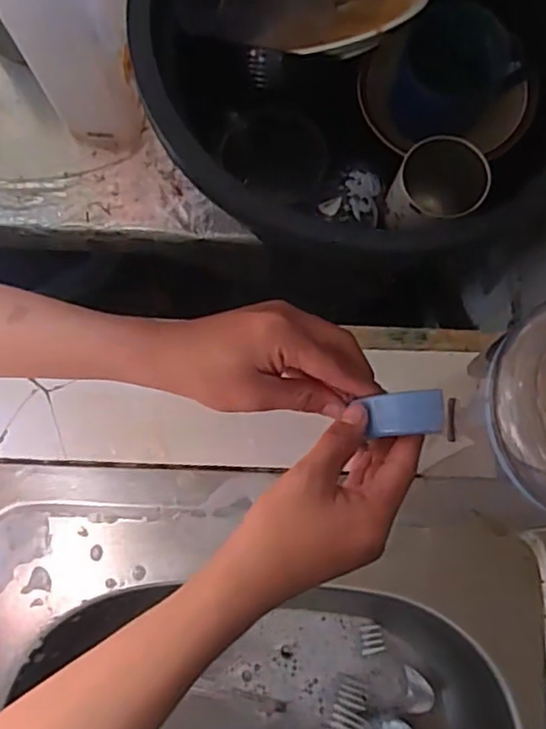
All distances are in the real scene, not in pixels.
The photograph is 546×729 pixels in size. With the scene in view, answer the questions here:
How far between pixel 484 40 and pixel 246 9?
0.250 metres

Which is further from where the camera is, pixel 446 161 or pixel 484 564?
pixel 446 161

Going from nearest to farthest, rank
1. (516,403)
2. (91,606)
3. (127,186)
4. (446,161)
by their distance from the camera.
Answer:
(516,403)
(91,606)
(446,161)
(127,186)

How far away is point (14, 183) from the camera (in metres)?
0.709

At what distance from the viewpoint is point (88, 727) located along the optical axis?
30.4cm

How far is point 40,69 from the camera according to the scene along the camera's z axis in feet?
1.972

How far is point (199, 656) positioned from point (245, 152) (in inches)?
19.49

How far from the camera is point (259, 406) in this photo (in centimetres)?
38.7

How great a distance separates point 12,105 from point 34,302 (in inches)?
18.75

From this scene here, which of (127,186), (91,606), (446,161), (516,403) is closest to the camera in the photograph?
(516,403)

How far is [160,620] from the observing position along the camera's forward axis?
1.070 feet

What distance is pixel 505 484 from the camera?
1.505 feet

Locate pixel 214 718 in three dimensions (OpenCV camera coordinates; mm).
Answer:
(-49, 296, 526)

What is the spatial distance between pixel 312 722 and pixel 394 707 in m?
0.069

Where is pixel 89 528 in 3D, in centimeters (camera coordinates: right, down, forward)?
(-13.3, 12.0, 46.3)

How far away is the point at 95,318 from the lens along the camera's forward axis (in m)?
0.387

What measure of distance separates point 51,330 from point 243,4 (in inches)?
14.24

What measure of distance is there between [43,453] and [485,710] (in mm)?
390

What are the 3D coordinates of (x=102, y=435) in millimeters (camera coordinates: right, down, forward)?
(-127, 54, 477)

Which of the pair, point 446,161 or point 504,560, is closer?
point 504,560

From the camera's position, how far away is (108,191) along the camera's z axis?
71.0cm

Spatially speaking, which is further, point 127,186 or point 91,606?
point 127,186

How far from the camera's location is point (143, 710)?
31.0cm
